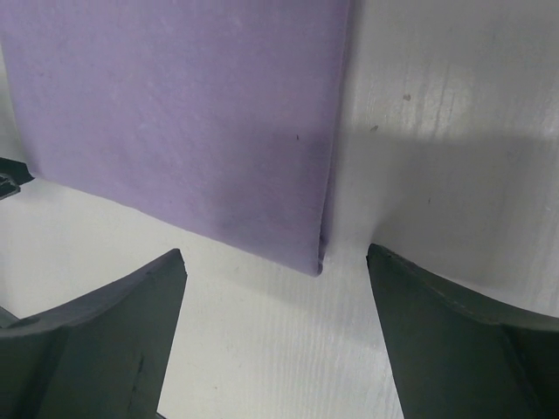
<question>If you measured from the camera, would the spot at pixel 121,92 or the spot at pixel 486,17 be closer?
[A] the spot at pixel 121,92 [B] the spot at pixel 486,17</question>
<answer>[B] the spot at pixel 486,17</answer>
<question>If you measured from the camera, would the spot at pixel 539,254 or the spot at pixel 414,373 be closer?
[A] the spot at pixel 414,373 [B] the spot at pixel 539,254</question>
<answer>[A] the spot at pixel 414,373</answer>
<question>Depth to the spot at pixel 487,175, please.
[A] 0.072 metres [B] 0.131 metres</question>
<answer>[B] 0.131 metres</answer>
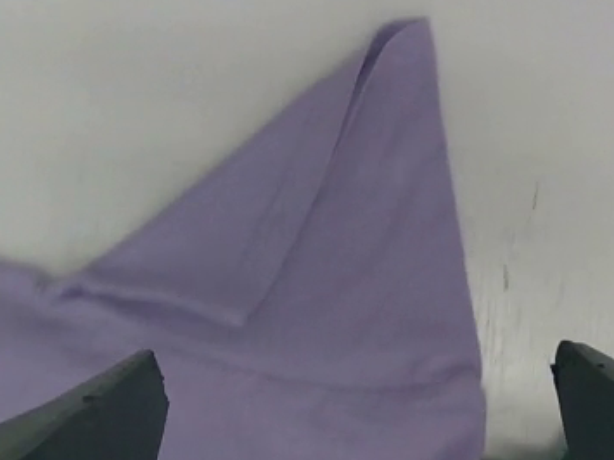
<question>Depth to the spot at pixel 320,305, please.
[A] 0.685 metres [B] 0.341 metres</question>
<answer>[B] 0.341 metres</answer>
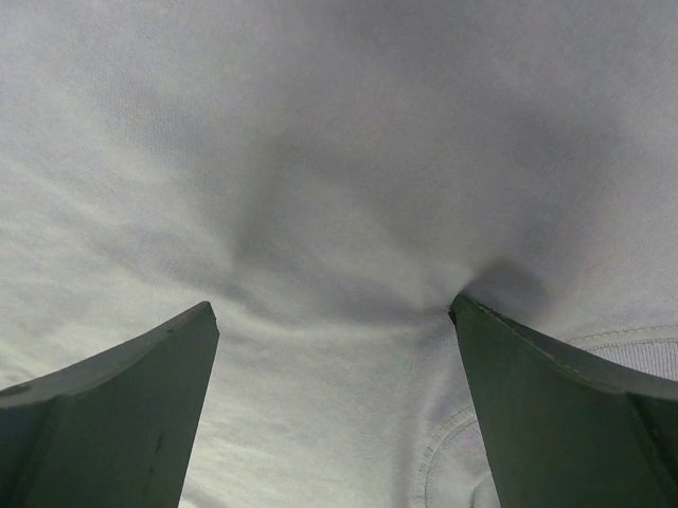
<question>Depth to the spot at pixel 105,487, please.
[A] 0.322 metres [B] 0.039 metres [C] 0.159 metres [D] 0.079 metres</question>
<answer>[D] 0.079 metres</answer>
